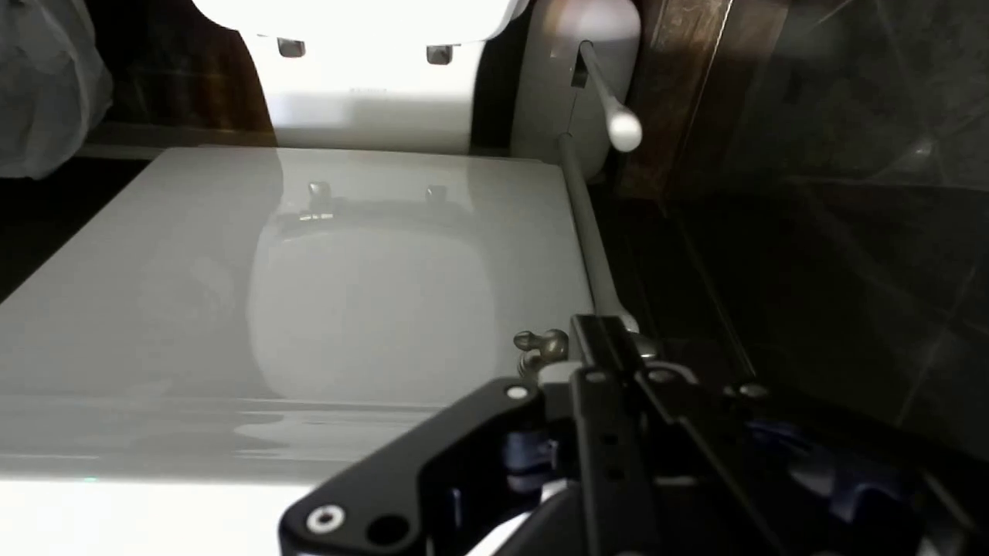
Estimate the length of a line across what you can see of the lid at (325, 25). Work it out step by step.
True span ≈ 24.7 cm
Edge pixels: (220, 25), (506, 25)
Apparent span = 506 − 220 = 286 px
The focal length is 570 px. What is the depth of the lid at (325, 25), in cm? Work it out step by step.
Depth = focal length × true span / apparent span = 570 × 24.7 / 286 = 49.2 cm
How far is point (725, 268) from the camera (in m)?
0.730
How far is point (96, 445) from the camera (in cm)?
28.1
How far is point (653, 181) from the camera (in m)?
0.834
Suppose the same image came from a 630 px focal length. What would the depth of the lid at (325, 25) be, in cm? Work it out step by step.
Depth = focal length × true span / apparent span = 630 × 24.7 / 286 = 54.4 cm
